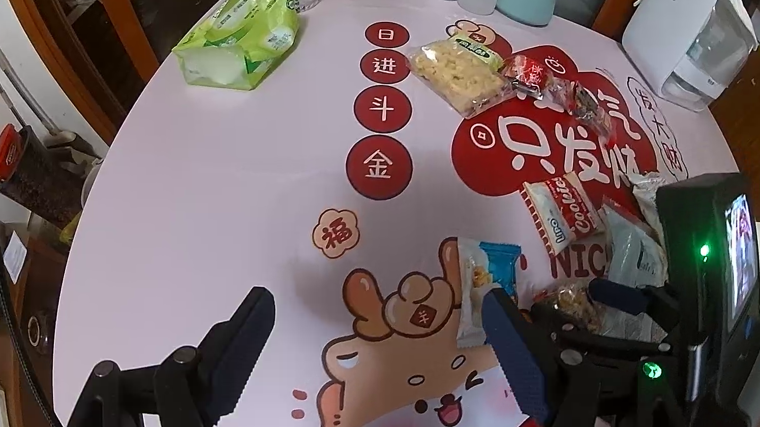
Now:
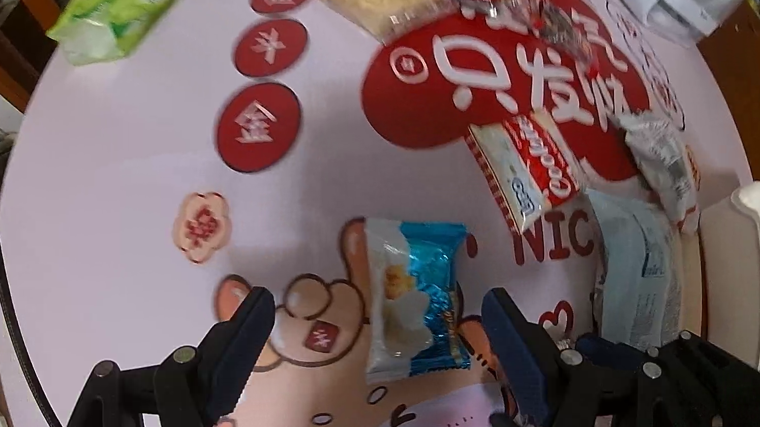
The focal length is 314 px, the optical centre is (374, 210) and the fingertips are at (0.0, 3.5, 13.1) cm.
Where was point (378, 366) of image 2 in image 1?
[465, 334]
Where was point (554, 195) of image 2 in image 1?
[579, 231]
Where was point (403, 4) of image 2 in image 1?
[481, 90]
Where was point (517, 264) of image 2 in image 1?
[553, 277]
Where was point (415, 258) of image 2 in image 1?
[491, 263]
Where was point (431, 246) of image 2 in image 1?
[500, 257]
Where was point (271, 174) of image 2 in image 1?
[391, 202]
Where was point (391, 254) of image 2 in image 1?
[476, 260]
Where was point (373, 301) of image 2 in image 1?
[463, 290]
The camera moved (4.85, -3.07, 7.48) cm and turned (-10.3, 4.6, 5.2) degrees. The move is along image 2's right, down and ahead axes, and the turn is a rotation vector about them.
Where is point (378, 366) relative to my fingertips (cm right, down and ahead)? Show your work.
Match in image 1: (465, 334)
Lens distortion: small
With the camera's turn undone = (465, 334) rotated by (10.3, -4.6, -5.2) degrees = (442, 264)
Disparity in y = 264 - 366 = -102 px
Pixels from centre = 264 - 210 = 54 px
Depth = (focal length * move down - pixels from centre * move ahead) / disparity = (314 * (-3.07) - 54 * 7.48) / (-102) = (-963.98 - 403.92) / (-102) = -1367.9 / (-102) = 13.4 cm
Right of the camera: about 0.2 cm
Down from the camera: about 7.3 cm
From the fingertips = (right, down, depth) - fingertips = (0.2, 7.3, 13.4) - (0.0, 3.5, 13.1) = (0.2, 3.8, 0.3) cm
If I closed now, would that point be between the fingertips? no
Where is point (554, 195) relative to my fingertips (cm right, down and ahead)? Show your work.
Match in image 1: (579, 231)
Lens distortion: significant, but it mostly cancels in the depth
With the camera's turn undone = (579, 231) rotated by (10.3, -4.6, -5.2) degrees = (545, 158)
Disparity in y = 158 - 195 = -37 px
Pixels from centre = 158 - 210 = -52 px
Depth = (focal length * move down - pixels from centre * move ahead) / disparity = (314 * (-3.07) - (-52) * 7.48) / (-37) = (-963.98 - (-388.96)) / (-37) = -575.02 / (-37) = 15.5 cm
Right of the camera: about 10.1 cm
Down from the camera: about -0.8 cm
From the fingertips = (right, down, depth) - fingertips = (10.1, -0.8, 15.5) - (0.0, 3.5, 13.1) = (10.1, -4.3, 2.4) cm
If I closed now, would that point be between the fingertips? no
